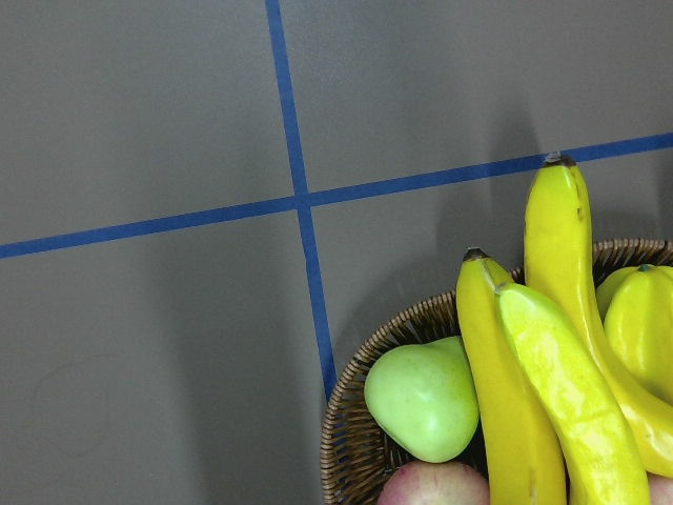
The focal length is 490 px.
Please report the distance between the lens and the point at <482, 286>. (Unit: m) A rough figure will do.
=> About 0.28 m.
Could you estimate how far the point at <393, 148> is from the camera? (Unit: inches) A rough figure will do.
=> About 14 in.
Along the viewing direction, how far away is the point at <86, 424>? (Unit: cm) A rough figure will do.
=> About 37 cm.
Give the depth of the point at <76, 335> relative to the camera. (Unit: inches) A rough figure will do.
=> About 15 in.
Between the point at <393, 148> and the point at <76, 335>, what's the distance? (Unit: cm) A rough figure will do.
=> About 28 cm.
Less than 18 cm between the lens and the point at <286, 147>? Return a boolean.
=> False
